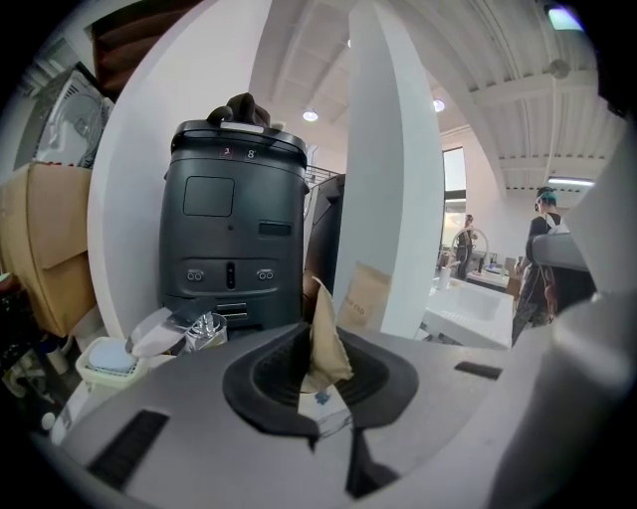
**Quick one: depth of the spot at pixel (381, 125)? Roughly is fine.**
approx. 304 mm

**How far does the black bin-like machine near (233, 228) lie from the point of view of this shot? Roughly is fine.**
approx. 429 mm

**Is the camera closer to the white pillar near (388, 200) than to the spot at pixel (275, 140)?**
yes

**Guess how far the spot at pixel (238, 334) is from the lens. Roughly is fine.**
approx. 470 mm

